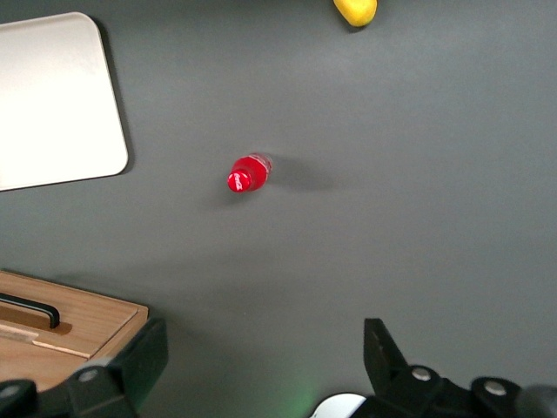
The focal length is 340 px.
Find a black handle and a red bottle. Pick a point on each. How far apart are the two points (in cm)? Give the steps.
Black handle: at (50, 311), depth ≈ 53.0 cm
Red bottle: at (248, 176), depth ≈ 42.4 cm
Difference in the image plane ≈ 38.6 cm
Depth difference = 53.0 − 42.4 = 10.6 cm
Total distance = √(difference in the image plane² + depth difference²) = √(38.6² + 10.6²) = 40.0 cm
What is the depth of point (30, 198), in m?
0.631
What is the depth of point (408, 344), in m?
0.661
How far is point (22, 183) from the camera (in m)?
0.623
